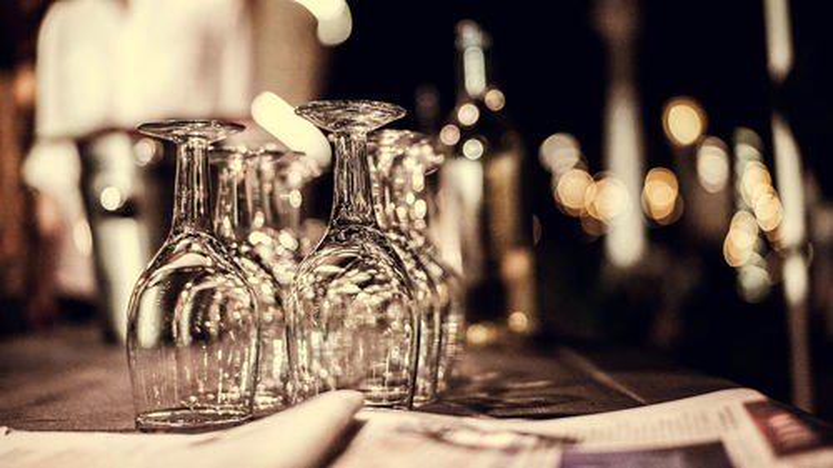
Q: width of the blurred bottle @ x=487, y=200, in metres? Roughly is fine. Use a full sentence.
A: A grasp on the blurred bottle @ x=487, y=200 requires a jaw opening of about 0.08m.
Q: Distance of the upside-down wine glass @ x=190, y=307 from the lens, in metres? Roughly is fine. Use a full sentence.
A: The upside-down wine glass @ x=190, y=307 lies at roughly 0.75m from the camera.
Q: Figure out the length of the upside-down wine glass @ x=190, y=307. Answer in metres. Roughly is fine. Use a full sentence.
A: From one end to the other, the upside-down wine glass @ x=190, y=307 is roughly 0.18m.
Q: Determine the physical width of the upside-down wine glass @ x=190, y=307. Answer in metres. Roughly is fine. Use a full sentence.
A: Edge to edge, the upside-down wine glass @ x=190, y=307 spans 0.07m.
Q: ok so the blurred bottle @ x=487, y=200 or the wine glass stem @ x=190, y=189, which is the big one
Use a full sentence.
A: Physically, out of the wine glass stem @ x=190, y=189 and the blurred bottle @ x=487, y=200, the larger is the blurred bottle.
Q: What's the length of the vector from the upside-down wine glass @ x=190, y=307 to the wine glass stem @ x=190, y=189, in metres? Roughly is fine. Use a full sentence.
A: The distance from the upside-down wine glass @ x=190, y=307 to the wine glass stem @ x=190, y=189 is 0.07m.
